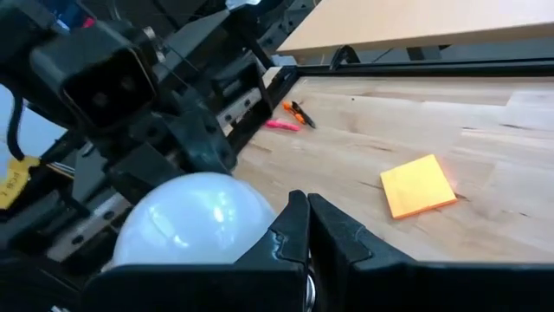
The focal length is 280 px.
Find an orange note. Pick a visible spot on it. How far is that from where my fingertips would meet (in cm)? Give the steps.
Where the fingertips would meet: at (310, 205), depth ≈ 10.9 cm
Orange note: at (418, 190), depth ≈ 36.1 cm
Ahead = object depth − fingertip depth = 36.1 − 10.9 = 25.2 cm
Right of the fingertips ≈ 16.5 cm
Down from the fingertips ≈ 2.3 cm
Straight-line distance = √(ahead² + right² + down²) = √(25.2² + 16.5² + 2.3²) = 30.2 cm
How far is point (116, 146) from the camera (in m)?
0.173
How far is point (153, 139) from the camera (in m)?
0.175
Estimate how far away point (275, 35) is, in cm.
351.5
